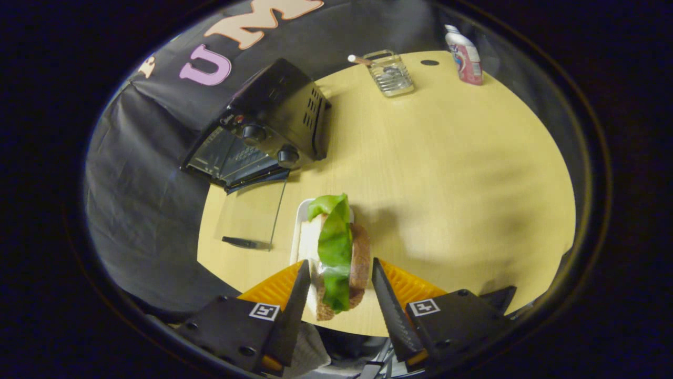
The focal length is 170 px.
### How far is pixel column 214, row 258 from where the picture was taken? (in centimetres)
47.5 centimetres

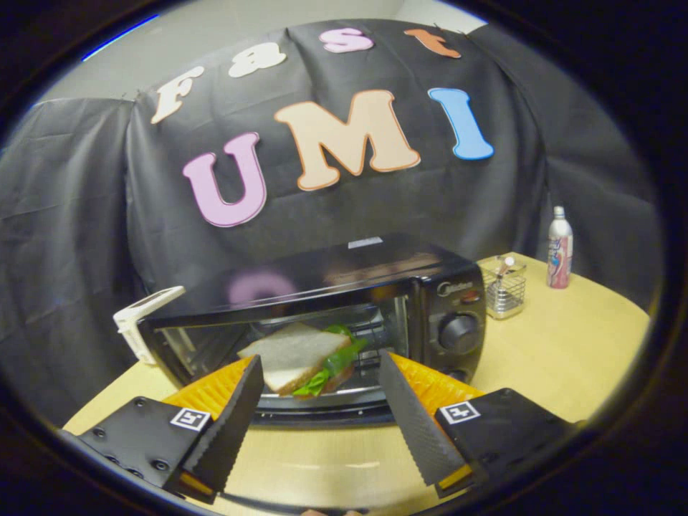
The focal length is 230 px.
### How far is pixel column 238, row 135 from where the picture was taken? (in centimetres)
57.3 centimetres

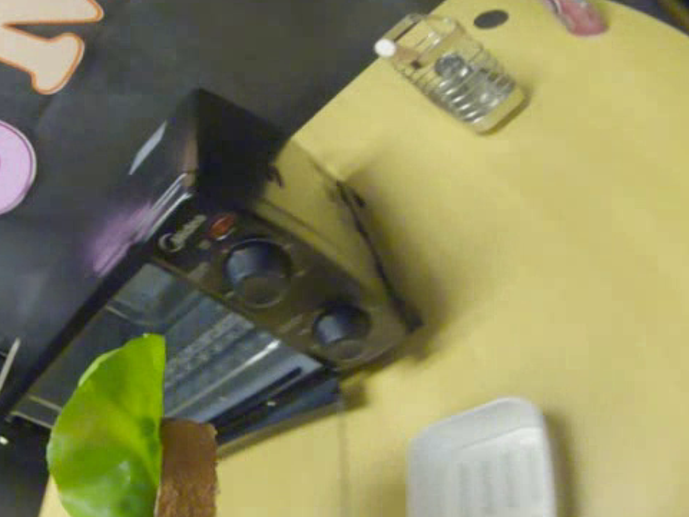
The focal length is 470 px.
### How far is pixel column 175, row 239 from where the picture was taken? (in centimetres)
22.9 centimetres

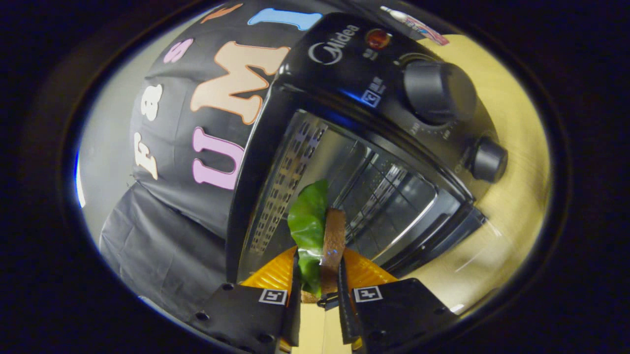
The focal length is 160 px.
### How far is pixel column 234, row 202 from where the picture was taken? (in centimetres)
8.1 centimetres

